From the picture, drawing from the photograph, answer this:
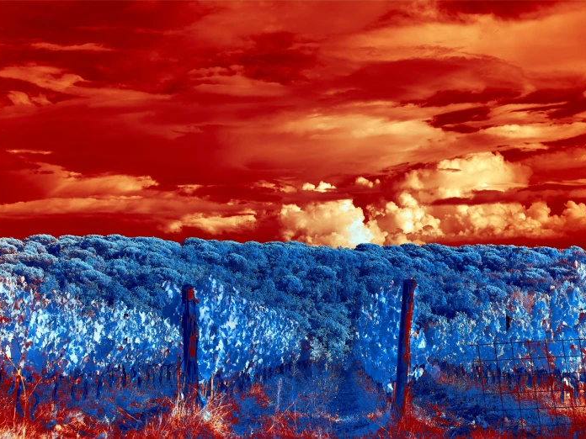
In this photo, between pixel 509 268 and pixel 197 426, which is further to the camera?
pixel 509 268

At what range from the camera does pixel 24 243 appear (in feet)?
125

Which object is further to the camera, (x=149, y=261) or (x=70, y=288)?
(x=149, y=261)

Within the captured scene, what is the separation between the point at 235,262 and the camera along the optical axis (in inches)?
1339

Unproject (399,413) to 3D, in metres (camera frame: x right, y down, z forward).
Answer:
(2.36, 4.31, 13.97)

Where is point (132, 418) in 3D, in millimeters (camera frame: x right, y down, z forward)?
(-3454, 4292, 13674)

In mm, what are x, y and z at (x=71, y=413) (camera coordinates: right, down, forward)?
(-4910, 4299, 14075)

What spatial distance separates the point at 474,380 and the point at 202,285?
8.38 metres

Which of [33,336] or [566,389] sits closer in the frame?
[566,389]

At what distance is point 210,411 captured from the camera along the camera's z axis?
13.0m

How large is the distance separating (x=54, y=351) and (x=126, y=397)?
2671 millimetres

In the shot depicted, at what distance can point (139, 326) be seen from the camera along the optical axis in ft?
63.1

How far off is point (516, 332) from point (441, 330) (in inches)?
90.2

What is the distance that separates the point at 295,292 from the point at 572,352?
12.6 meters

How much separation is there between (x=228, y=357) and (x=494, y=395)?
286 inches

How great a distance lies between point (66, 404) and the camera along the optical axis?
15.5 m

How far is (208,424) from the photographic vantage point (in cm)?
1270

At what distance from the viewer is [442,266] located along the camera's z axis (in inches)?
1456

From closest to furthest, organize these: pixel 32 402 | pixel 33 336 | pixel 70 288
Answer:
pixel 32 402 → pixel 33 336 → pixel 70 288

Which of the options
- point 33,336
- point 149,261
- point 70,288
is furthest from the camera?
point 149,261

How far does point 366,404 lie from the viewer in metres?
16.2

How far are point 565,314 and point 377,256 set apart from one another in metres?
19.8

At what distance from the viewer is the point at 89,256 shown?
32757mm
